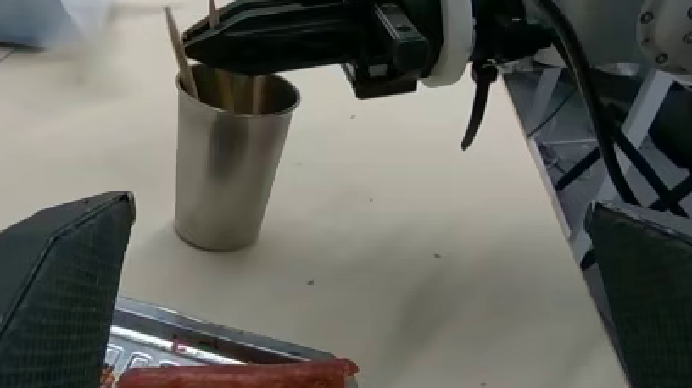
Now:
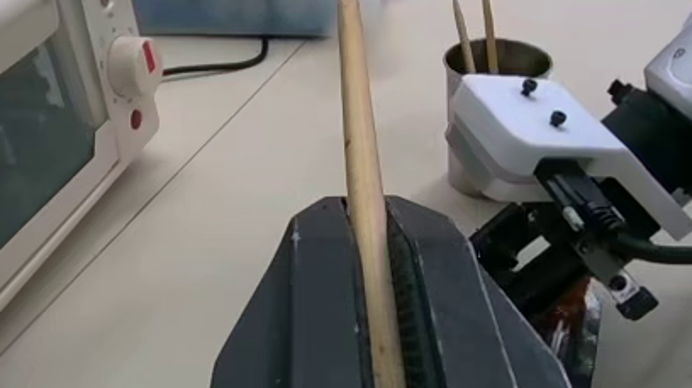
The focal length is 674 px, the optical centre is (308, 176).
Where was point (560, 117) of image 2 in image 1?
moved
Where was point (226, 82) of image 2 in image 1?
out of view
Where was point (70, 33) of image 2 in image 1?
out of view
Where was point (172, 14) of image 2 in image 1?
out of view
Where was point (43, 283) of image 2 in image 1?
out of view
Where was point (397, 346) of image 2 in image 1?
on the gripper
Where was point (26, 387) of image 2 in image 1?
out of view
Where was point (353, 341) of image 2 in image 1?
on the gripper
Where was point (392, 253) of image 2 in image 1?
on the gripper
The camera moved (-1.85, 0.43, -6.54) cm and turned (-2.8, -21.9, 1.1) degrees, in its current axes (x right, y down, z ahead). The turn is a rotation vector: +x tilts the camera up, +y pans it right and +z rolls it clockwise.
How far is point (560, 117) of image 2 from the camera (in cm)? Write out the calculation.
Same point in image 1: it moved, so can't triangulate
Depth by eye: about 23.4 cm
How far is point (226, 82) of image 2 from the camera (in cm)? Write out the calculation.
Same point in image 1: out of view, so can't triangulate
Depth by eye: about 57.7 cm
